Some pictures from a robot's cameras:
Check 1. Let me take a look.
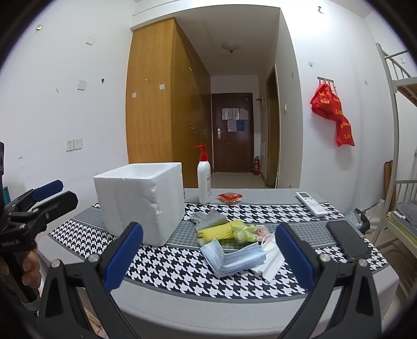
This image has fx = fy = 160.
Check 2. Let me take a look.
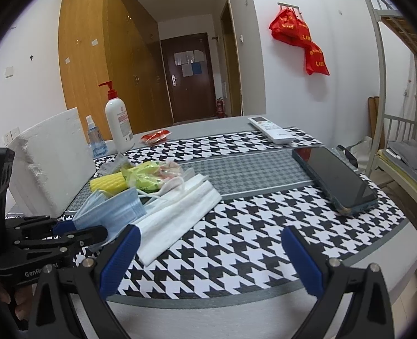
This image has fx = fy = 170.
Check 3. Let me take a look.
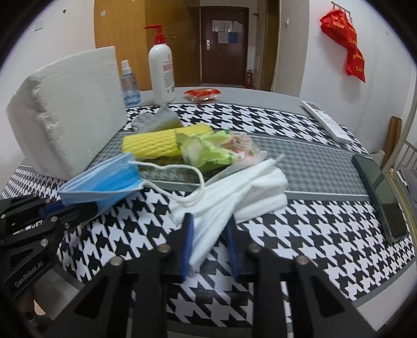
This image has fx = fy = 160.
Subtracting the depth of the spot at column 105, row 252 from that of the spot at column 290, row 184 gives 5.3 cm.
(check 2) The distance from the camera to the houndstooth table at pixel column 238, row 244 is 14.7 cm.
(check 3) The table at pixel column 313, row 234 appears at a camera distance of 11.7 cm.
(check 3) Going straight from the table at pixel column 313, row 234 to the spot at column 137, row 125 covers 27.9 cm.
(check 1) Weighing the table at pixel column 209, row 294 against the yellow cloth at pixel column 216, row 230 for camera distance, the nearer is the table.
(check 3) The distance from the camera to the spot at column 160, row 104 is 32.7 cm.
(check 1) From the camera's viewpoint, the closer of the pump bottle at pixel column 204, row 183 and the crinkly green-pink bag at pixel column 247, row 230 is the crinkly green-pink bag.
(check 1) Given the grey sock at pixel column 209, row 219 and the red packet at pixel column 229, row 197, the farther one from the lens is the red packet.
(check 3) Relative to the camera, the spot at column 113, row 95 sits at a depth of 21.0 cm.
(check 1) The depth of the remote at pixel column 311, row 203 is 44.9 cm.
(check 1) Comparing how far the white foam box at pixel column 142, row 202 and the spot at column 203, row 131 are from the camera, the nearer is the white foam box at pixel column 142, row 202.
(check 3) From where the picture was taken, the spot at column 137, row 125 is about 23.4 cm away.
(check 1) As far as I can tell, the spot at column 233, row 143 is 393.4 cm from the camera.
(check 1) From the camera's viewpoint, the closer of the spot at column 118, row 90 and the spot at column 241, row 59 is the spot at column 118, row 90.
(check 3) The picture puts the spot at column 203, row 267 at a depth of 10.5 cm.
